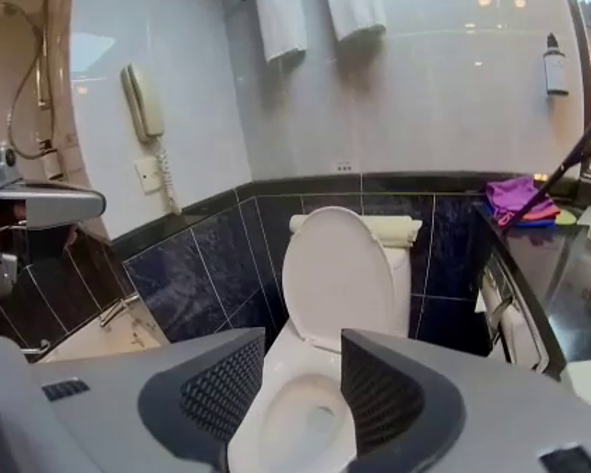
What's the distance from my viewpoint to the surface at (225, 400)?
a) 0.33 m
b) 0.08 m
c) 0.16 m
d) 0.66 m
b

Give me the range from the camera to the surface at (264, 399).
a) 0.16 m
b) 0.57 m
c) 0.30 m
b

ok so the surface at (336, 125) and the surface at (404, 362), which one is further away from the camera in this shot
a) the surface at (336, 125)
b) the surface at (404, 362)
a

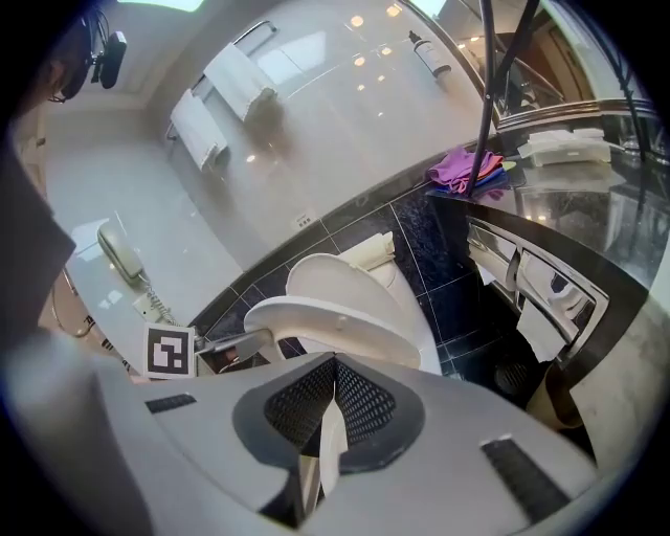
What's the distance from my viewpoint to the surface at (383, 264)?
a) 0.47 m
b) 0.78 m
a

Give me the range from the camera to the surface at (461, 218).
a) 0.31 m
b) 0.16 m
a

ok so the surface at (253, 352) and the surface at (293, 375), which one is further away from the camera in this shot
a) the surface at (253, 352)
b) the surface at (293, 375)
a

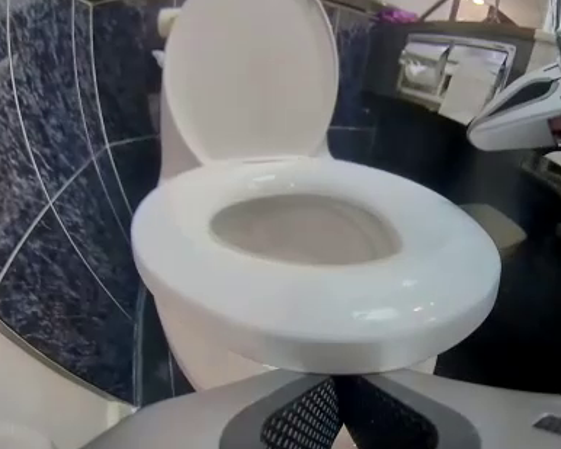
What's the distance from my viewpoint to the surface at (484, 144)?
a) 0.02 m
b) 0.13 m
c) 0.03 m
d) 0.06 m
b

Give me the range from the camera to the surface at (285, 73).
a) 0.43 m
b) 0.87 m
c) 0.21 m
a

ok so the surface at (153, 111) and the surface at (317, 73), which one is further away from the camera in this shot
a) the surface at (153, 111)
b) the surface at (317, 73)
a

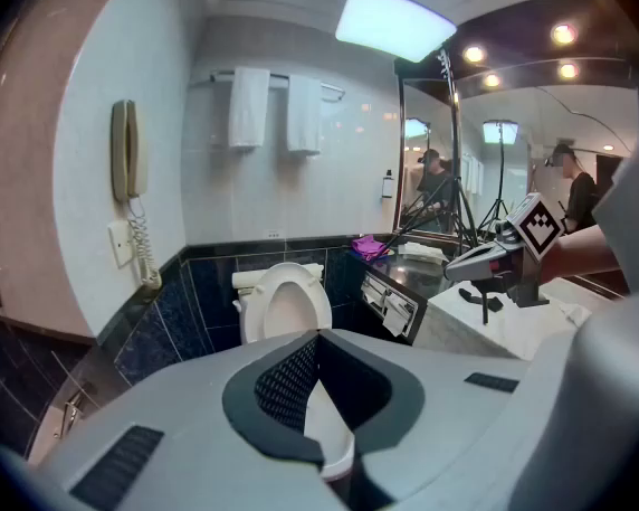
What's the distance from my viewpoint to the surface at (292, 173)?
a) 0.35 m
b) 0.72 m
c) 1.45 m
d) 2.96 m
b

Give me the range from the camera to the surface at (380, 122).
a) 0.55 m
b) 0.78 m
b

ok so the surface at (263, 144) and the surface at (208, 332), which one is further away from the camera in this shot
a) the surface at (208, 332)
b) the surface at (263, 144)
a

